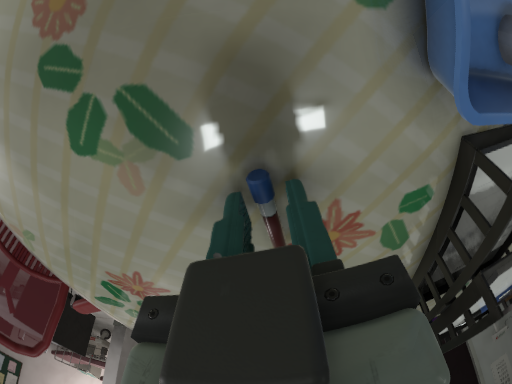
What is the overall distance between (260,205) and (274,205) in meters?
0.010

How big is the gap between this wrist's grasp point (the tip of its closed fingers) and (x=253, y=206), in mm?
19

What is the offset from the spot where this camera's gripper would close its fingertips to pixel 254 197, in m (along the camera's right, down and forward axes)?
(-0.009, -0.004, -0.007)

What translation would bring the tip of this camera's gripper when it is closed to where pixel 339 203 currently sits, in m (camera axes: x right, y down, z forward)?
(0.058, 0.001, 0.017)

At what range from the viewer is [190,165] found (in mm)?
149

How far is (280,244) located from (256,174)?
68mm

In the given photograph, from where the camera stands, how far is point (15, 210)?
0.168 m

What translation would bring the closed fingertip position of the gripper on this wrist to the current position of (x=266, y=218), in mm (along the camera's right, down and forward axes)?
(0, 11, 5)

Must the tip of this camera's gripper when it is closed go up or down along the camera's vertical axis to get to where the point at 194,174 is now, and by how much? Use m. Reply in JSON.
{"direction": "up", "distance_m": 0.019}

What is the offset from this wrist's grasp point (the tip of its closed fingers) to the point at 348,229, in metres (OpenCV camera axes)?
(0.075, 0.026, 0.037)

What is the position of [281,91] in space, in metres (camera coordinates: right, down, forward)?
(0.014, -0.056, 0.121)

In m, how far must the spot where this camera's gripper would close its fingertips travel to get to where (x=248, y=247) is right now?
0.035

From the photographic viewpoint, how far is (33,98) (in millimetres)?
103

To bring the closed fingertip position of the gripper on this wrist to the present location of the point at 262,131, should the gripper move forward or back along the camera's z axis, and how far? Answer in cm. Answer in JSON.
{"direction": "back", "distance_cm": 2.2}

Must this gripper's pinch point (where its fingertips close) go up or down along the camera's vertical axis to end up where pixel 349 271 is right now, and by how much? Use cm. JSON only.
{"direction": "down", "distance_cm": 1.8}

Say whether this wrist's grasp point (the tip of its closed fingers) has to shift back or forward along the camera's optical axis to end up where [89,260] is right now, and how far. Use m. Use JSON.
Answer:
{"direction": "forward", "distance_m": 0.062}

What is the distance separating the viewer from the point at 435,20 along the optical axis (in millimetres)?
74

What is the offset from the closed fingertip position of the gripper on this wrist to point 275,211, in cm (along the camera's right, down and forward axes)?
(0.6, 0.6, 0.4)

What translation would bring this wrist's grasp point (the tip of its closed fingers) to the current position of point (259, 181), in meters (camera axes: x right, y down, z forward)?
(-0.006, -0.014, -0.017)
